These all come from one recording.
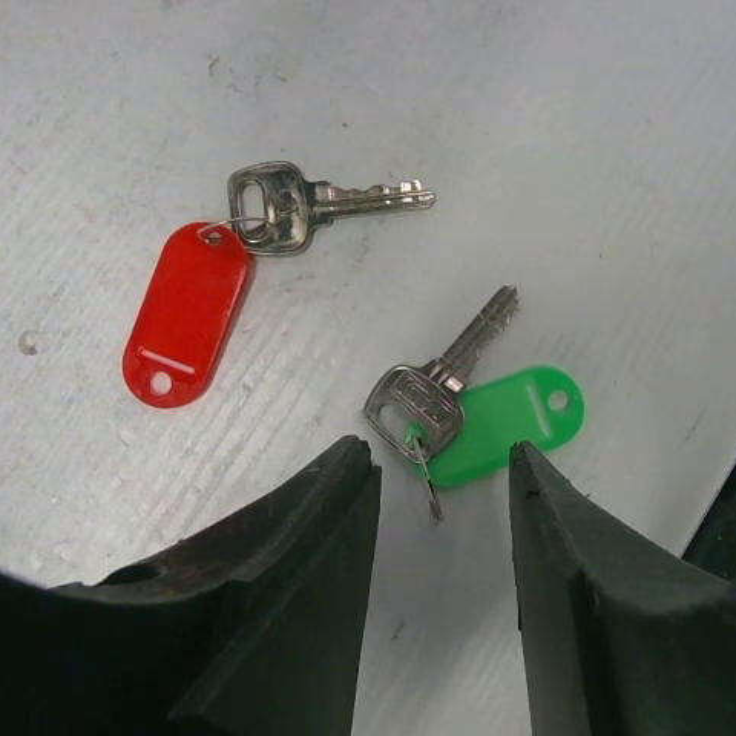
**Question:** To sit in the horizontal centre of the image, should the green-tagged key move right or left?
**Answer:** Left

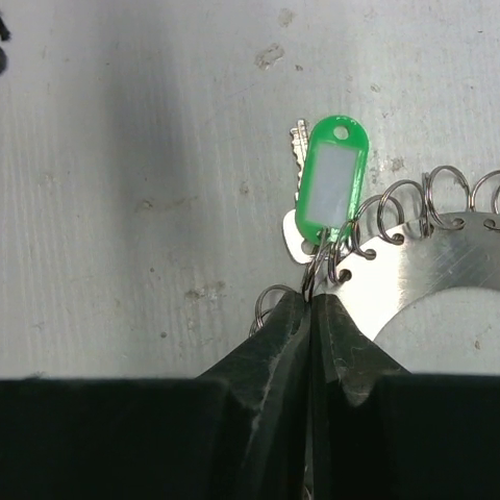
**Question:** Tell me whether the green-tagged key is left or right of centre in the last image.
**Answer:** Right

